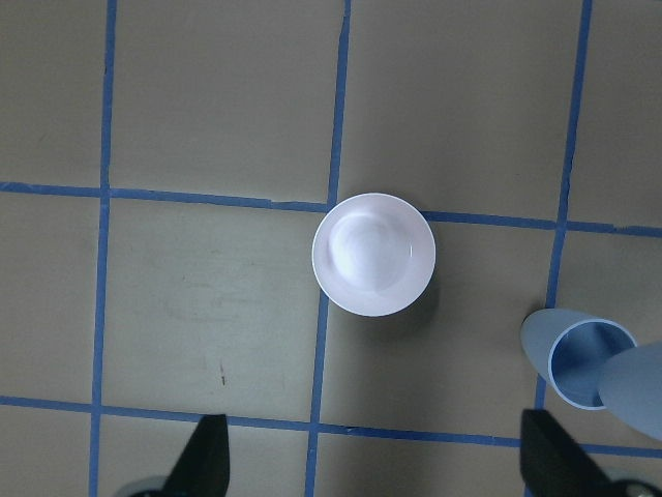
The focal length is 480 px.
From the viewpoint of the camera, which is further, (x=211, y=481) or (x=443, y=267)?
(x=443, y=267)

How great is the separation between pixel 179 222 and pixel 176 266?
1.89 inches

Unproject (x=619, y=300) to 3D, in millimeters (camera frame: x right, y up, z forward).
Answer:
(301, -53, 505)

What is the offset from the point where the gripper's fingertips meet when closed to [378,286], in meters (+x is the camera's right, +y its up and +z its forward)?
(0.034, 0.020, 0.347)

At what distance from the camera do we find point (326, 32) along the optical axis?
0.49 meters

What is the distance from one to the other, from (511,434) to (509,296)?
0.495 ft

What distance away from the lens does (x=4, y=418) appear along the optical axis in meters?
0.53

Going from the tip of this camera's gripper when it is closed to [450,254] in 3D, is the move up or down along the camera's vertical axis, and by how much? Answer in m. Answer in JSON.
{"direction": "up", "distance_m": 0.054}

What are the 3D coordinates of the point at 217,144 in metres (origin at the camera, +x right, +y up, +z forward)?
(-0.122, 0.111, 0.503)

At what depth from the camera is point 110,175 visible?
509mm

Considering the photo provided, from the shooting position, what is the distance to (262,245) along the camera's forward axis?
0.51m

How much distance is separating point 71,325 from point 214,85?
0.30 m

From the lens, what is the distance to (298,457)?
527 millimetres

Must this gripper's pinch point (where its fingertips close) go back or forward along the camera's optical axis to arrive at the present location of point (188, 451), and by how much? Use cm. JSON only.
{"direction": "back", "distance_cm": 3.8}

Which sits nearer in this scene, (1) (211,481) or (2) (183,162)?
(1) (211,481)

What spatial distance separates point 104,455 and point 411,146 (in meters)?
0.48

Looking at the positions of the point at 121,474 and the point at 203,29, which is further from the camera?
the point at 121,474

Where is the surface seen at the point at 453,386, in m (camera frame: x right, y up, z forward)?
(0.129, -0.147, 0.517)

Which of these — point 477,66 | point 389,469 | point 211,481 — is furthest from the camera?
point 389,469

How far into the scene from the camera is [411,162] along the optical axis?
500mm

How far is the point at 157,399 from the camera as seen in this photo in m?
0.53

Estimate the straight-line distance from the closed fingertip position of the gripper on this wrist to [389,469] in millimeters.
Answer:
412

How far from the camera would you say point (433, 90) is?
0.49 m

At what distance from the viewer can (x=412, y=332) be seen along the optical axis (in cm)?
51.3

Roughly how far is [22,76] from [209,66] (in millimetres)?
199

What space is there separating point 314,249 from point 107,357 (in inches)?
10.37

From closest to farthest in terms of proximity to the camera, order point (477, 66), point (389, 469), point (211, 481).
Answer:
point (211, 481), point (477, 66), point (389, 469)
